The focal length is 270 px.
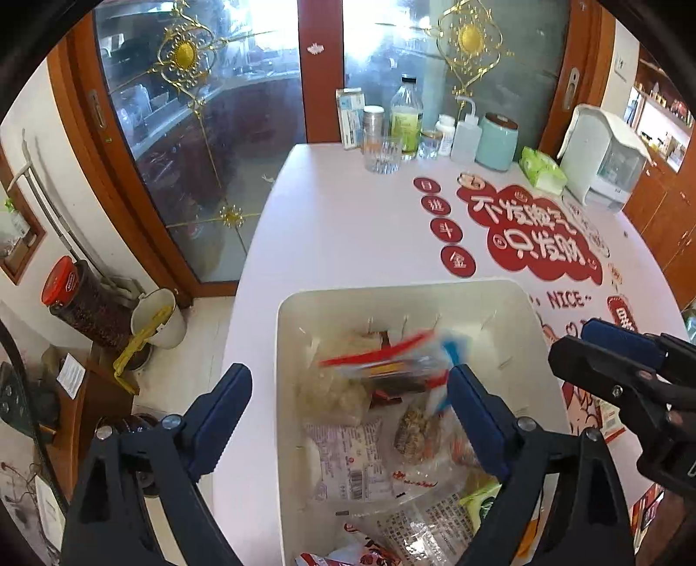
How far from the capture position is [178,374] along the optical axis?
0.972 meters

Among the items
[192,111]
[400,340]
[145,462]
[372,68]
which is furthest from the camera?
[192,111]

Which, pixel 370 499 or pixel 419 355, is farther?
pixel 419 355

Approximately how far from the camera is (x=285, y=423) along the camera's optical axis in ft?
0.606

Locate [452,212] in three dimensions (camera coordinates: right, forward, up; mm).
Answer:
(187, 431, 146)

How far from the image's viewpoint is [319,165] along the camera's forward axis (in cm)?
52.2

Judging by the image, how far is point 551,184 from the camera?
491mm

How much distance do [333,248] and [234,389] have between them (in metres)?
0.304

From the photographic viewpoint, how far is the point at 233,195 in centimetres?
77.1

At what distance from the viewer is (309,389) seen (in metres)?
0.236

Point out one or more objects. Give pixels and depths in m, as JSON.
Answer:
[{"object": "blue-and-red packet", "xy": [418, 353], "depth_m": 0.233}, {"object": "white plastic bin", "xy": [513, 301], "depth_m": 0.243}]

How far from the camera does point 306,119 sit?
53.8cm

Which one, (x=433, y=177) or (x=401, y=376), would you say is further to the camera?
(x=433, y=177)

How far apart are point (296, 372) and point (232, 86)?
2.257 feet

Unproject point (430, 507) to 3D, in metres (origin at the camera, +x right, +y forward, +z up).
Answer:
(0.068, 0.158, -0.172)

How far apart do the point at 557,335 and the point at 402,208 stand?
323mm

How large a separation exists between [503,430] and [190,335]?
1.288m

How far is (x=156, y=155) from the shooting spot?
59.5 centimetres
